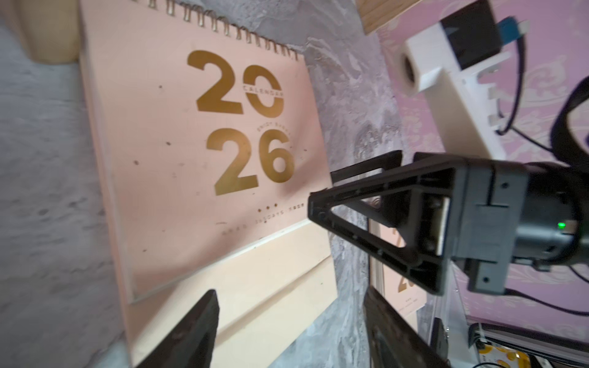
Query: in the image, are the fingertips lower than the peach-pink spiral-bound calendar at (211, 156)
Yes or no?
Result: yes
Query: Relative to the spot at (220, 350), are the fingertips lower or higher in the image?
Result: higher
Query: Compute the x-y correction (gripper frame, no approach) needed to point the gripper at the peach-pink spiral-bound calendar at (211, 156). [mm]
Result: 44 to the left and 48 up
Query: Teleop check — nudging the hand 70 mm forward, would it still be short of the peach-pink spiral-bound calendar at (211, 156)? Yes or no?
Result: no
